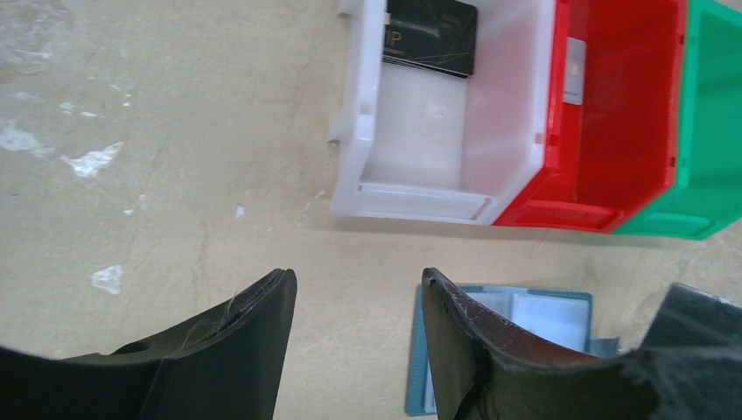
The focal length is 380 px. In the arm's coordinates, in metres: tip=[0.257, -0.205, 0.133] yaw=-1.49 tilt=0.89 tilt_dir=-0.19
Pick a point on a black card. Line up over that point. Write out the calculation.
Black card: at (431, 25)
Going straight down, the gripper lands at: (308, 252)
Gap right in the picture: about 0.087 m
Gap up in the picture: about 0.167 m
Picture right, in the arm's axes = (cos(yaw), sin(yaw)) = (cos(-1.49), sin(-1.49)) = (0.081, -0.997)
Picture up, in the arm's axes = (-sin(yaw), cos(yaw)) = (0.997, 0.081)
Move = gap right * picture right + gap up * picture up = 0.087 * (0.081, -0.997) + 0.167 * (0.997, 0.081) = (0.174, -0.073) m
Goal = tip + move = (0.257, -0.205) + (0.174, -0.073) = (0.431, -0.278) m
Distance to move = sqrt(0.174^2 + (-0.073)^2) = 0.189 m
Lined up to begin with (within 0.02 m)? 0.189 >= 0.02, so no
